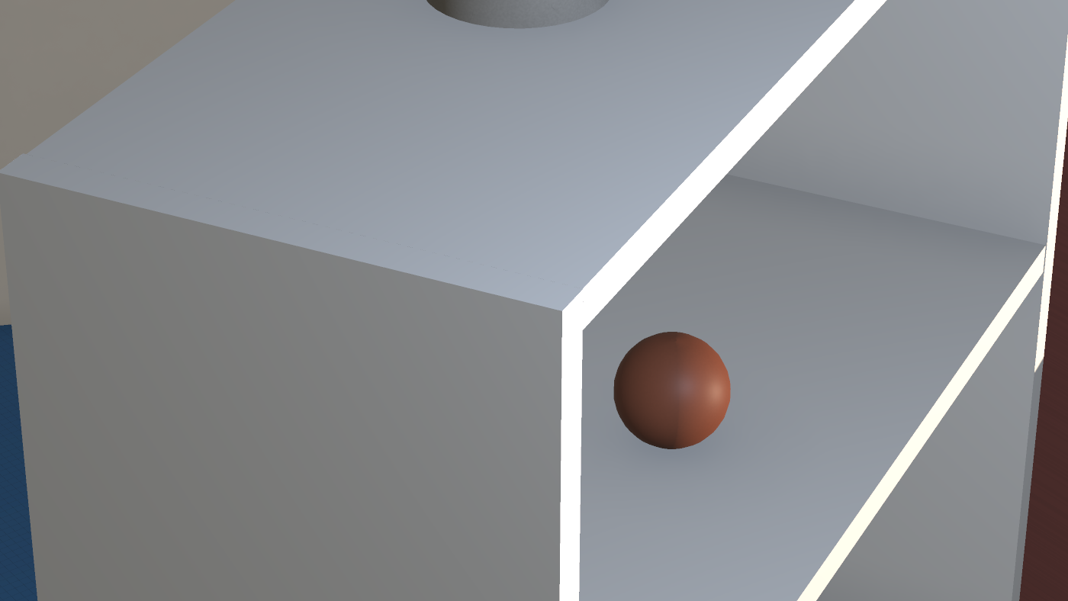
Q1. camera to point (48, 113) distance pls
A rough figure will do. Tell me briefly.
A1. Maybe 3.59 m.

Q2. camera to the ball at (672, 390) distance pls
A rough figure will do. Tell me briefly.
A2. Maybe 1.11 m.

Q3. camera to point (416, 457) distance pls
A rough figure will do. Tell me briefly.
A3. Maybe 0.84 m.

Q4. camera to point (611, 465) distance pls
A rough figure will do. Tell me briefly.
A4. Maybe 1.13 m.

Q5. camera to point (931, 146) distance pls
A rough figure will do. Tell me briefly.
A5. Maybe 1.27 m.

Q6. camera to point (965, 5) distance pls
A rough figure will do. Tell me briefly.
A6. Maybe 1.24 m.

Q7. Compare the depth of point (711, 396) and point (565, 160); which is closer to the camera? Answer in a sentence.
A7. It looks like point (565, 160) is nearer.

